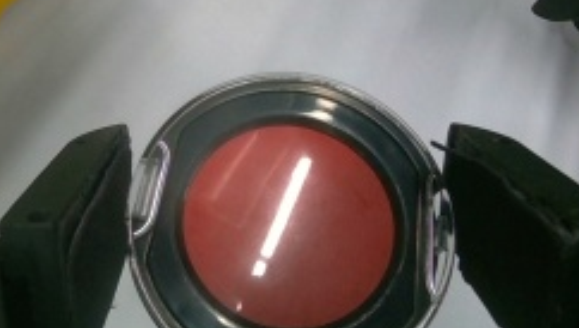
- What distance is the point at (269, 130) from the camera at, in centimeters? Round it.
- Approx. 9cm.
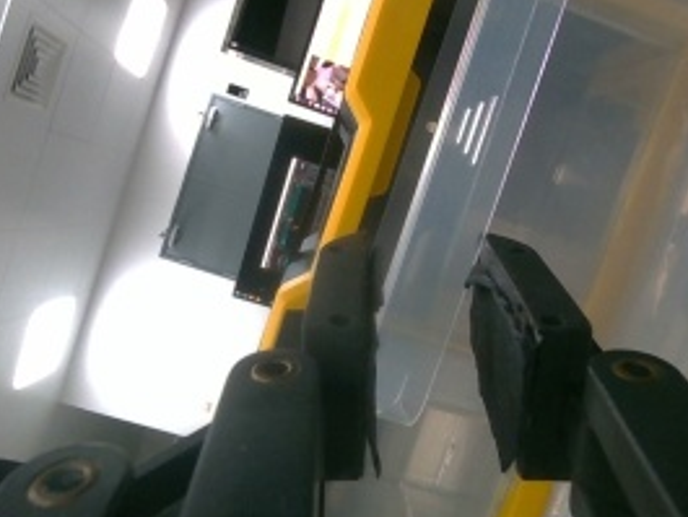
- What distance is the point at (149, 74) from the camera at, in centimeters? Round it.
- Approx. 450cm.
